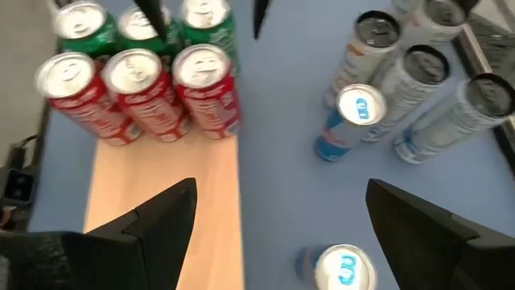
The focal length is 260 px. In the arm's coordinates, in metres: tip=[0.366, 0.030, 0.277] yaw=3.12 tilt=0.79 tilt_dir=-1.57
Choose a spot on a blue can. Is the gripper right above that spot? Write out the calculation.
Blue can: pixel (342, 270)
Spot straight below the gripper: (273, 242)
Gap right in the image ≈ 0.059 m
Gap up in the image ≈ -0.034 m
Image right, in the arm's axes = (cos(yaw), sin(yaw)) = (cos(3.12), sin(3.12)) = (-1.000, 0.022)
Image up, in the arm's axes = (-sin(yaw), cos(yaw)) = (-0.022, -1.000)
Move = gap right × image right + gap up × image up = 0.059 × (-1.000, 0.022) + (-0.034) × (-0.022, -1.000) = (-0.058, 0.035) m
New position = tip + move = (0.366, 0.030) + (-0.058, 0.035) = (0.308, 0.065) m
Distance to move = √((-0.058)² + 0.035²) = 0.068 m
Lined up (within 0.02 m)? 0.068 ≥ 0.02, so no
